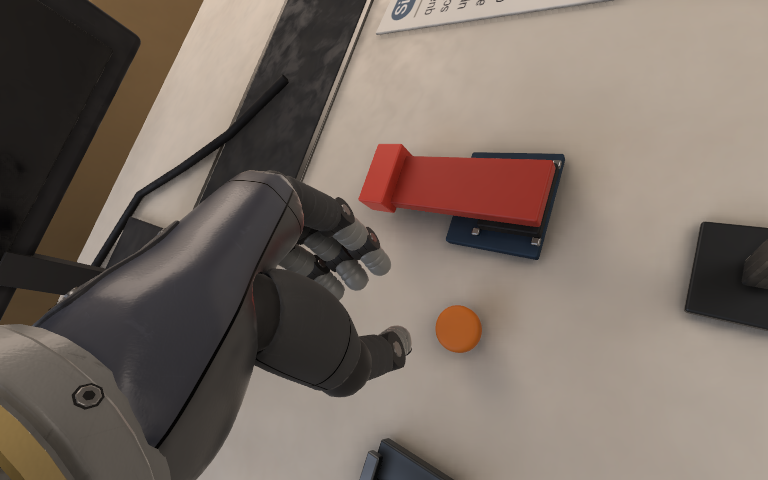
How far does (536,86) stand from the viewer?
328mm

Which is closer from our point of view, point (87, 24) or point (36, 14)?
point (36, 14)

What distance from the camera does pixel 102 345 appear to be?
0.06 metres

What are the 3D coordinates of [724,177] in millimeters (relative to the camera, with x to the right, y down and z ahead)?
(225, -41, 231)

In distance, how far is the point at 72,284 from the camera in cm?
58.3

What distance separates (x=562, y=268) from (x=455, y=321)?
0.09 metres

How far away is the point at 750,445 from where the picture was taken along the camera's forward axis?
0.19 meters

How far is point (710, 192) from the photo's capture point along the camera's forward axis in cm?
23.3

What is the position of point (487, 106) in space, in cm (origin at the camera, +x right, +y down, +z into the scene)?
(10.3, -13.3, 35.1)

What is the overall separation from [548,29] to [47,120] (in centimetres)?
69.6

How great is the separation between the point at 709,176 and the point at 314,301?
28.1cm

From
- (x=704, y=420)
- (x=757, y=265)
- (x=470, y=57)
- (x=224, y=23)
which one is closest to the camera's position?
(x=757, y=265)

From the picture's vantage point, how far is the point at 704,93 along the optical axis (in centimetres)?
25.3

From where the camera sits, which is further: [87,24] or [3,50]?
[87,24]

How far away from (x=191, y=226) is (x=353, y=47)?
19.26 inches

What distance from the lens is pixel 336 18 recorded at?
0.55 m

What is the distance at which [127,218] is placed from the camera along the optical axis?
744 millimetres

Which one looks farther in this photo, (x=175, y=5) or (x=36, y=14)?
(x=175, y=5)

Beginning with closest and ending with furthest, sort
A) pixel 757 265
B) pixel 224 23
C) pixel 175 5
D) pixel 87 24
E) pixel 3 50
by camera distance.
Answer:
pixel 757 265 → pixel 3 50 → pixel 87 24 → pixel 224 23 → pixel 175 5

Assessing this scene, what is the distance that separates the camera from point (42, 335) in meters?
0.06

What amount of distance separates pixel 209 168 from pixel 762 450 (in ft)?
2.37

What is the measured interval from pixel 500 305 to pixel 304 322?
8.66 inches

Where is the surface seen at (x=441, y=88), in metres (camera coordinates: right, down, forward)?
(0.064, -0.169, 0.392)
